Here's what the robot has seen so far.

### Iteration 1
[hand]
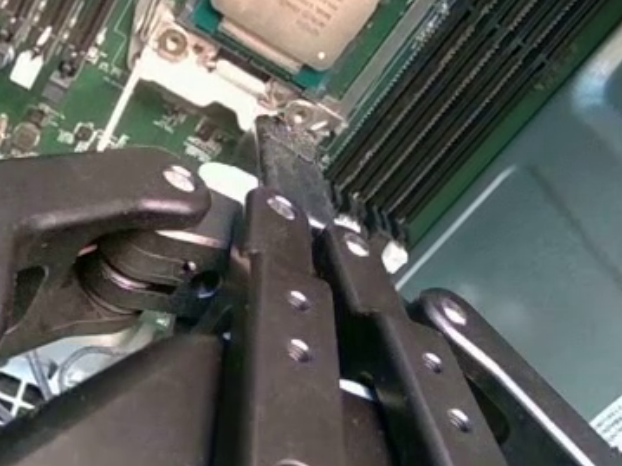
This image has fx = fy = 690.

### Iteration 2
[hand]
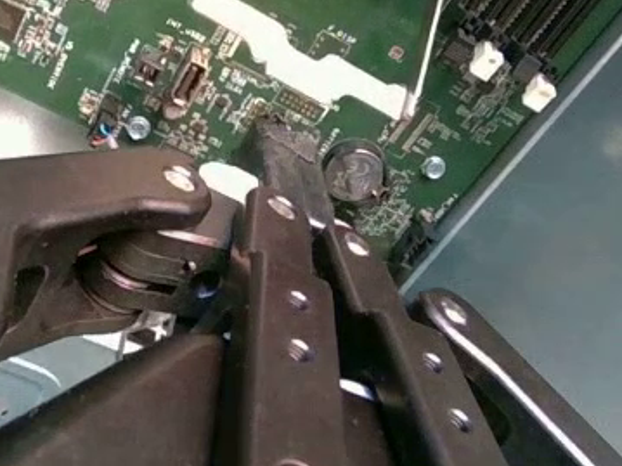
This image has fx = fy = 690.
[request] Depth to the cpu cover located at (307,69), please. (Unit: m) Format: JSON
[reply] {"value_m": 0.158}
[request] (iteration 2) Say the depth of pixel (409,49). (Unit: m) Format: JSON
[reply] {"value_m": 0.217}
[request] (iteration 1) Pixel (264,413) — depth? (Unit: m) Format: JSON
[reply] {"value_m": 0.071}
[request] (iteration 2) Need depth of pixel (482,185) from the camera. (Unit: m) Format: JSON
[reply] {"value_m": 0.244}
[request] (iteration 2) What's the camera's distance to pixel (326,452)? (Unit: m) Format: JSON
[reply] {"value_m": 0.071}
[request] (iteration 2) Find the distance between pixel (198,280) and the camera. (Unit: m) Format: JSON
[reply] {"value_m": 0.115}
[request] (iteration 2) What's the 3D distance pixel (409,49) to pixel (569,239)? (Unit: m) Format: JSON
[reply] {"value_m": 0.073}
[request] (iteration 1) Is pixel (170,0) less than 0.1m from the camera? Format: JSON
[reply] {"value": false}
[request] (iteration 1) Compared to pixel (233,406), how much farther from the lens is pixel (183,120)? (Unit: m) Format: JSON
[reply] {"value_m": 0.148}
